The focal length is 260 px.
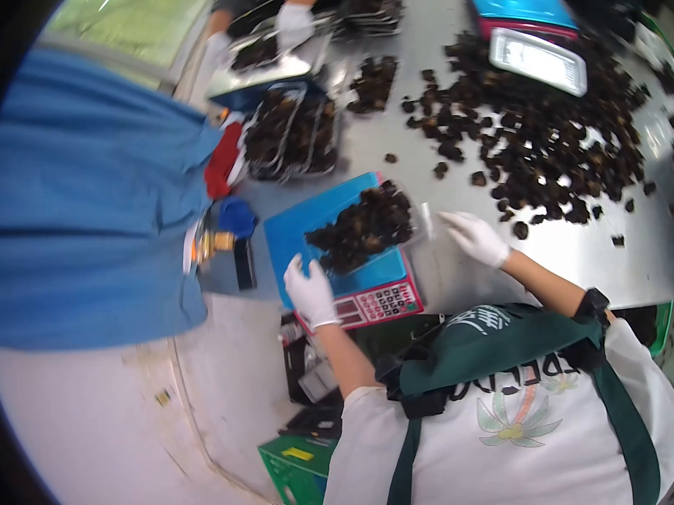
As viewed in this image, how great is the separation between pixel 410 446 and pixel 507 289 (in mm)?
433

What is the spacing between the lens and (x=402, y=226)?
17.83 inches

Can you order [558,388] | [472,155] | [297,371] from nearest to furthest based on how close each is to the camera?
[558,388]
[472,155]
[297,371]

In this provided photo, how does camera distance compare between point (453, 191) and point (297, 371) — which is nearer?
point (453, 191)

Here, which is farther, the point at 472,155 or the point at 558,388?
the point at 472,155

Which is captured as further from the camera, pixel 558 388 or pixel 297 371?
pixel 297 371

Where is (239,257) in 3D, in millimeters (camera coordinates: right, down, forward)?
(-317, 14, 794)

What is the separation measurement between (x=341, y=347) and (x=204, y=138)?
32.95 inches

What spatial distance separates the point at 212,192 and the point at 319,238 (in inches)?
21.06

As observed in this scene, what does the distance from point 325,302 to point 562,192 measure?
1.794 ft

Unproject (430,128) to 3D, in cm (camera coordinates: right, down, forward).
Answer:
(21.5, -29.7, 53.5)

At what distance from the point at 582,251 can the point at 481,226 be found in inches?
12.00

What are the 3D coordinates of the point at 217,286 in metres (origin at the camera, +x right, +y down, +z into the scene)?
(-0.452, 0.122, 0.891)

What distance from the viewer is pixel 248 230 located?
0.78 meters

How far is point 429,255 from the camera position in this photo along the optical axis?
55.2 centimetres

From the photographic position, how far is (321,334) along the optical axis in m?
0.42

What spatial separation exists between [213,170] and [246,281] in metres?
0.40

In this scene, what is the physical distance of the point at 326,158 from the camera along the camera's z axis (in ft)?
2.06

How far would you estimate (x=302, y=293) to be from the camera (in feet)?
1.45

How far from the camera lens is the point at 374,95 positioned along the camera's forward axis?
1.892 ft

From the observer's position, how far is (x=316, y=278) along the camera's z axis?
1.471ft

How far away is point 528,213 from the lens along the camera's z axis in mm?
441

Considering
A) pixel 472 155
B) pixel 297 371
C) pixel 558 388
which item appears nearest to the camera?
pixel 558 388
